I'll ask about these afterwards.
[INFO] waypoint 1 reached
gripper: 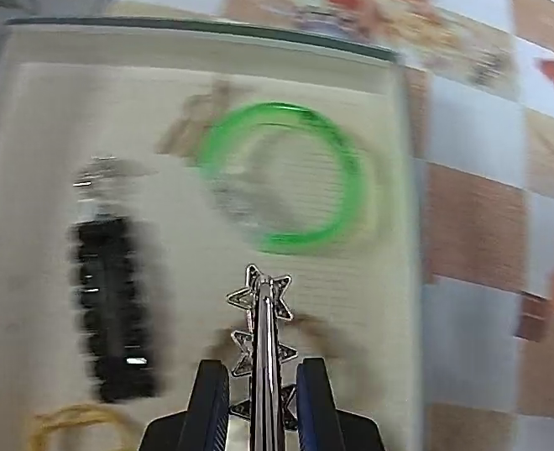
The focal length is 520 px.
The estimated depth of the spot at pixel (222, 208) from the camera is 0.243 m.
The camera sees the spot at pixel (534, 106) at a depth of 0.305 m.
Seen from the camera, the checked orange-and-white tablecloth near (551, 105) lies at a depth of 0.309 m.
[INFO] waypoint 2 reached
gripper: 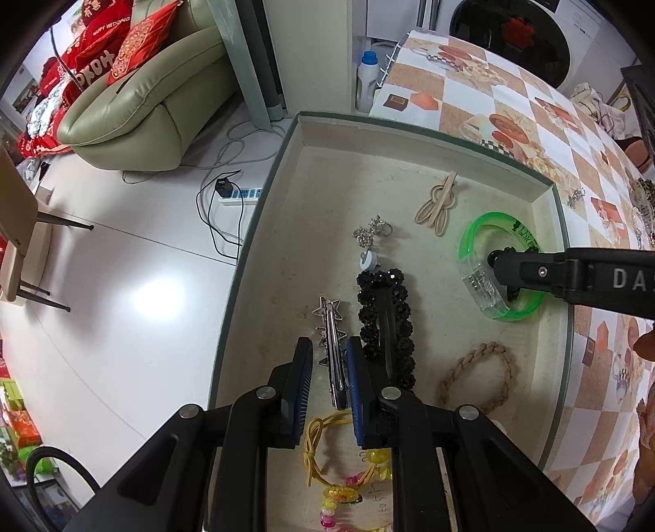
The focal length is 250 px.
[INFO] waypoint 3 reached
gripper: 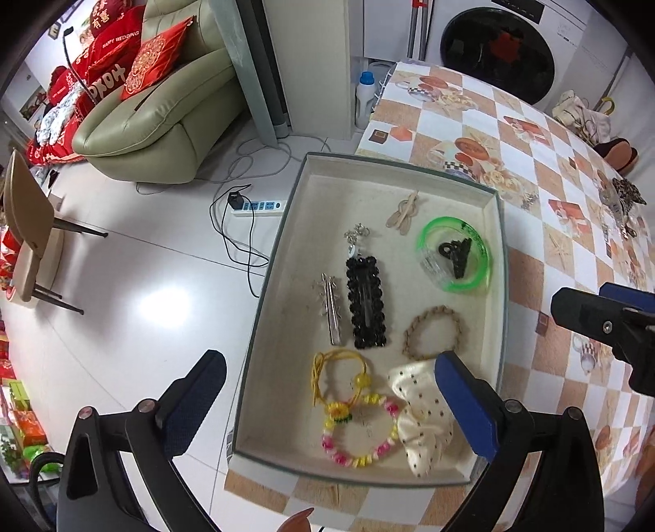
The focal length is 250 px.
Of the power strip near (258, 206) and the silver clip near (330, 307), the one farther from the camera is the power strip.
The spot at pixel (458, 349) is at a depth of 0.204 m.
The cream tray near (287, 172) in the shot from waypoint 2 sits 0.157 m from the camera.
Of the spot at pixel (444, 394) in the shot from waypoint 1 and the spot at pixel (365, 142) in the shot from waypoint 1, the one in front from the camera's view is the spot at pixel (444, 394) in the shot from waypoint 1.
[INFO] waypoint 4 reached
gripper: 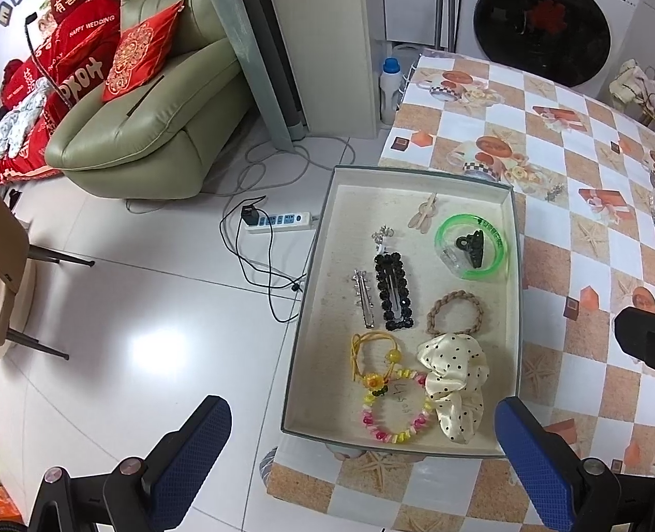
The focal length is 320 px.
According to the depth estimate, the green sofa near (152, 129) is 0.699 m from the camera.
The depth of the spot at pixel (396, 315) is 0.303 m.
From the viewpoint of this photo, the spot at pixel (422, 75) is 0.469 m away.
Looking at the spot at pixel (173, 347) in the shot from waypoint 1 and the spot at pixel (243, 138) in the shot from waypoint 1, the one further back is the spot at pixel (243, 138) in the shot from waypoint 1.
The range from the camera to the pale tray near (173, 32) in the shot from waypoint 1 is 0.247 m.
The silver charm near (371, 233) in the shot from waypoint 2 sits 0.156 m from the camera.
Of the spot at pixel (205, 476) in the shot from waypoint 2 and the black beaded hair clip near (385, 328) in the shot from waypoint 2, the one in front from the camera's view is the spot at pixel (205, 476) in the shot from waypoint 2.
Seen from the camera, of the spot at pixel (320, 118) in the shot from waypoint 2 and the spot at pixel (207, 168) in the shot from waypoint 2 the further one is the spot at pixel (207, 168) in the shot from waypoint 2.
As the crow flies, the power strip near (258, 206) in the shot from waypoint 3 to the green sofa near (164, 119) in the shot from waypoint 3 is 0.483 m.
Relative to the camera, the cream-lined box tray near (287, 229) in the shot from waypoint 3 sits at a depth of 0.225 m.
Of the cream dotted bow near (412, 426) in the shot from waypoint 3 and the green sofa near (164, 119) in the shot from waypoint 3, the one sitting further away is the green sofa.
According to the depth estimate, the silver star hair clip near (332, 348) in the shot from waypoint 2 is 0.134 m from the camera.
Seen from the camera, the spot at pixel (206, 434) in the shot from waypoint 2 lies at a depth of 0.062 m.
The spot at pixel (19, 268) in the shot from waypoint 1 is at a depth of 0.217 m.
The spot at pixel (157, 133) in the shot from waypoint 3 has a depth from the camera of 0.523 m.
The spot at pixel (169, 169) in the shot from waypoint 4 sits 0.867 m from the camera.
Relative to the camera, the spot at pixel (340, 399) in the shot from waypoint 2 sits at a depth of 0.126 m.
